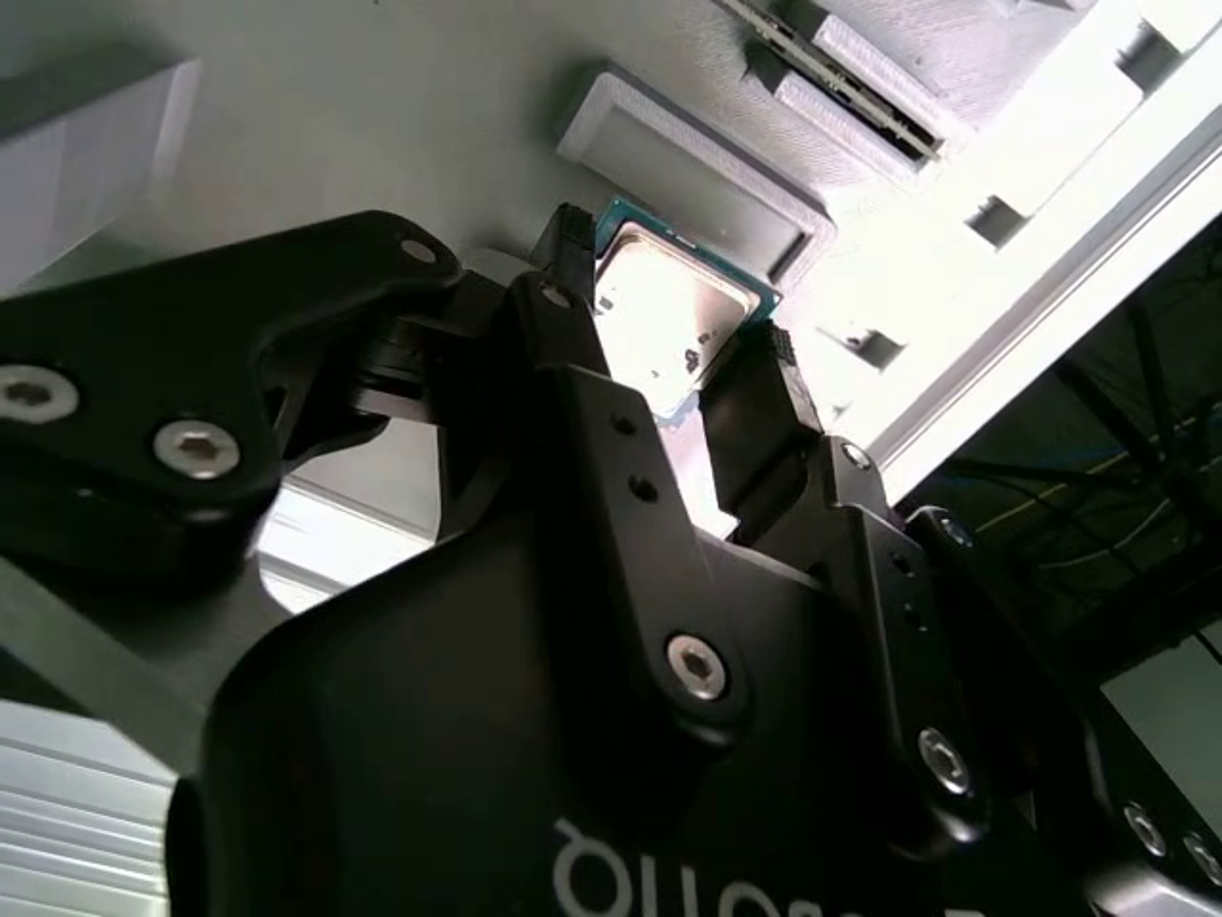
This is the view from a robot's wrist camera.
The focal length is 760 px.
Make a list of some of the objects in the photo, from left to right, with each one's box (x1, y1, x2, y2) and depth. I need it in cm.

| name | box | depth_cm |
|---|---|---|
| gray plastic block | [558, 67, 836, 292] | 15.2 |
| gray plastic block | [750, 0, 972, 183] | 12.2 |

